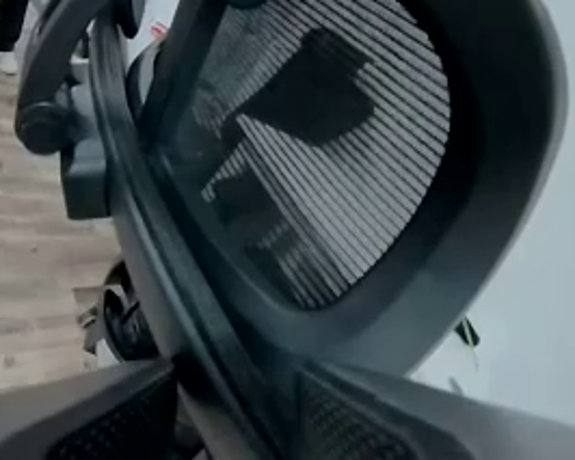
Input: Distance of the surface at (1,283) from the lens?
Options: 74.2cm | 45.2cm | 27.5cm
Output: 74.2cm
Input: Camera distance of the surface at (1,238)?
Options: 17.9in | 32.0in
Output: 32.0in
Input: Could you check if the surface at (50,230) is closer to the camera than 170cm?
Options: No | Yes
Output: Yes
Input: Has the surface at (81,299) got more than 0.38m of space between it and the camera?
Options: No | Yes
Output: Yes
